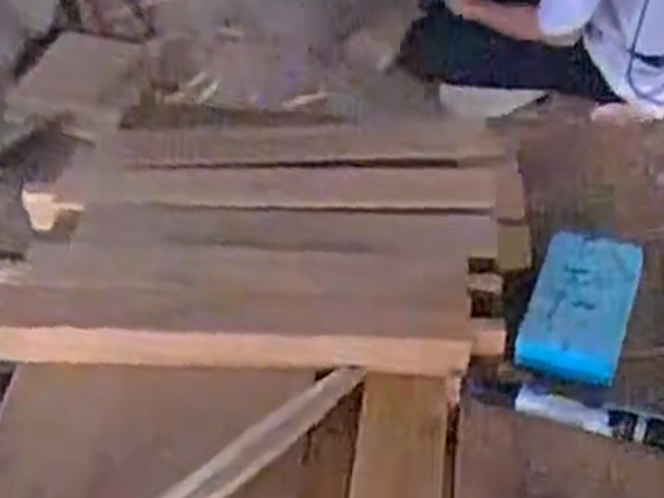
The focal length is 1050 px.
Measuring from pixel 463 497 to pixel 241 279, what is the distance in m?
0.201

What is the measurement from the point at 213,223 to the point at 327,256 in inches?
3.28

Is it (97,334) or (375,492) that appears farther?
(97,334)

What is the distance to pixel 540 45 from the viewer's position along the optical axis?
1895 millimetres

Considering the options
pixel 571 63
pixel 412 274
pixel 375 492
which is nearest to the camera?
pixel 375 492

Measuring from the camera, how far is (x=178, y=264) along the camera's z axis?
2.283ft

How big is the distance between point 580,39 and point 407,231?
1.269m

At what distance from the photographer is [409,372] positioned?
642 mm

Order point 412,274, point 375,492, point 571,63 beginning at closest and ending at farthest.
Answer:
point 375,492 → point 412,274 → point 571,63

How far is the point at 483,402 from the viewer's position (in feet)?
2.018

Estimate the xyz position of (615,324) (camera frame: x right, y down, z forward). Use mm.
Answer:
(175, 47, 638)

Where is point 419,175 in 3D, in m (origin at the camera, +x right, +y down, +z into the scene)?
(0.061, -0.051, 0.725)

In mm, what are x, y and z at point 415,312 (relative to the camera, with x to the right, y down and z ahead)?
(52, 39, 641)

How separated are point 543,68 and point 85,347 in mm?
1504

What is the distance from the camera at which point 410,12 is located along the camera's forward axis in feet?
5.216

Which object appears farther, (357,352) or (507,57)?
(507,57)

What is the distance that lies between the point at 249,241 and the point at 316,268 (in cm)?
5.1

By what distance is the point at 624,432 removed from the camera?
599 mm

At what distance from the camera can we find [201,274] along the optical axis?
68.7cm

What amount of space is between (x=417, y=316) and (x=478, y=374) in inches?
2.05

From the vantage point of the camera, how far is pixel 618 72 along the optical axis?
1.907 metres

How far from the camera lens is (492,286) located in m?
0.651

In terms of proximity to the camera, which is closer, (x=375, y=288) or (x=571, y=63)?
(x=375, y=288)
